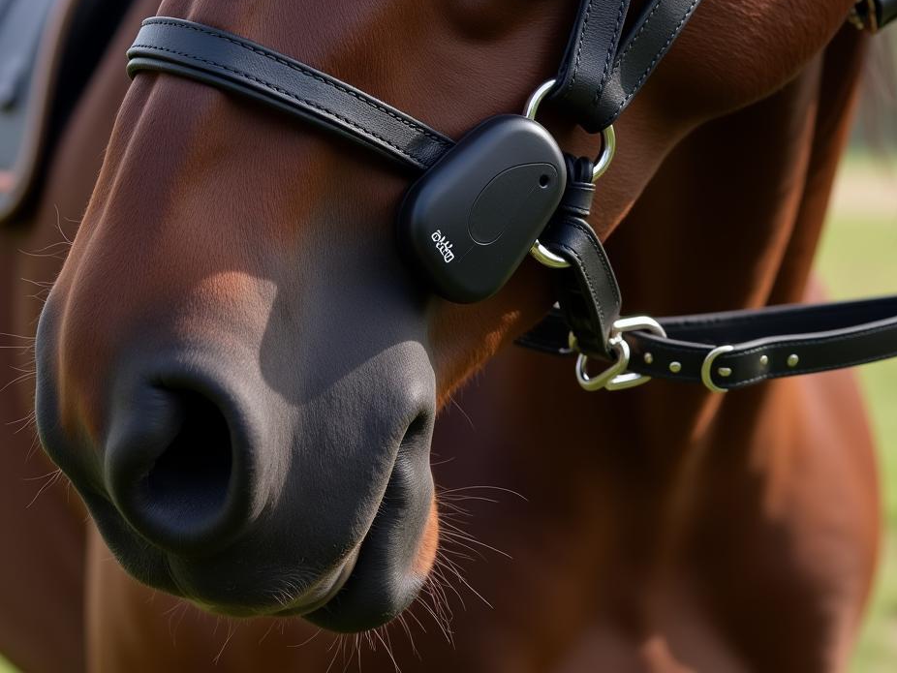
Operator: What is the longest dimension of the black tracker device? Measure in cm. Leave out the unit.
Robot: 7.5
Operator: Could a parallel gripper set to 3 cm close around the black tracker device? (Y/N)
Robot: N
